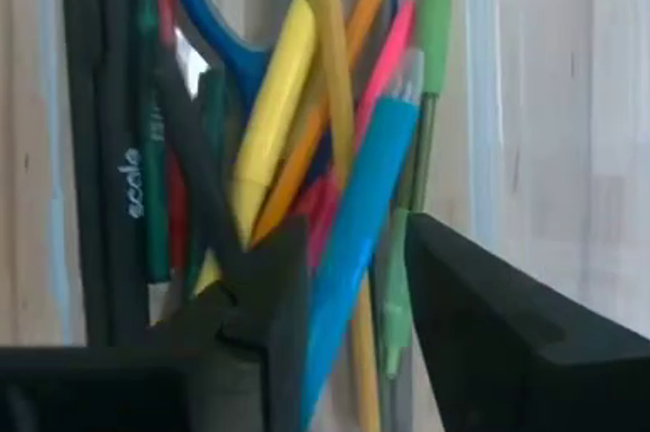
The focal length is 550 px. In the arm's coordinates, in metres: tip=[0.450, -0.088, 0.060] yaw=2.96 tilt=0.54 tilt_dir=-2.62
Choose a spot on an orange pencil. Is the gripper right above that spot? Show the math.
Orange pencil: pixel (295, 166)
Spot straight below the gripper: (264, 201)
Offset right in the picture ≈ 0.009 m
Offset up in the picture ≈ 0.010 m
Picture right, in the arm's axes = (cos(yaw), sin(yaw)) = (cos(2.96), sin(2.96)) = (-0.984, 0.181)
Picture up, in the arm's axes = (-sin(yaw), cos(yaw)) = (-0.181, -0.984)
Move = offset right · picture right + offset up · picture up = 0.009 · (-0.984, 0.181) + 0.010 · (-0.181, -0.984) = (-0.011, -0.008) m
New position = tip + move = (0.450, -0.088) + (-0.011, -0.008) = (0.439, -0.096) m
Length of the move = √((-0.011)² + (-0.008)²) = 0.014 m
Lined up (within 0.02 m)? 0.014 < 0.02, so yes
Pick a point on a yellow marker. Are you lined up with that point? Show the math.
Yellow marker: pixel (295, 47)
Spot straight below the gripper: (264, 201)
Offset right in the picture ≈ 0.009 m
Offset up in the picture ≈ 0.045 m
Picture right, in the arm's axes = (cos(yaw), sin(yaw)) = (cos(2.96), sin(2.96)) = (-0.984, 0.181)
Picture up, in the arm's axes = (-sin(yaw), cos(yaw)) = (-0.181, -0.984)
Move = offset right · picture right + offset up · picture up = 0.009 · (-0.984, 0.181) + 0.045 · (-0.181, -0.984) = (-0.017, -0.043) m
New position = tip + move = (0.450, -0.088) + (-0.017, -0.043) = (0.433, -0.131) m
Length of the move = √((-0.017)² + (-0.043)²) = 0.046 m
Lined up (within 0.02 m)? 0.046 ≥ 0.02, so no
